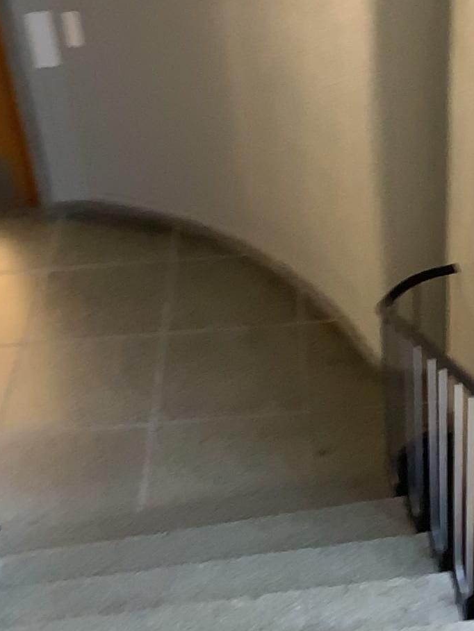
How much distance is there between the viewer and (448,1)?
4189 millimetres

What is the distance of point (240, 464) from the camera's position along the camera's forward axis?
499 centimetres

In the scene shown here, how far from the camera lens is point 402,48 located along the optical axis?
14.5 feet

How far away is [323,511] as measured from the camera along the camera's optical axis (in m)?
4.39

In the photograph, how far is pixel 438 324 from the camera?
15.6 ft

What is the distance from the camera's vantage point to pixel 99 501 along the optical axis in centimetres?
473

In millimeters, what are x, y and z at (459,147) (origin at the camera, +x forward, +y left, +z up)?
(4350, -887, 669)

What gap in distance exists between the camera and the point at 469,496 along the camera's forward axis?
3.27 m

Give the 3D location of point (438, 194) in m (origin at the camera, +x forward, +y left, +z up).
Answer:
(4.89, -0.90, 0.54)

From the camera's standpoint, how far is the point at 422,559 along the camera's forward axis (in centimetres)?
380

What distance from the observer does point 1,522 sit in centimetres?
464
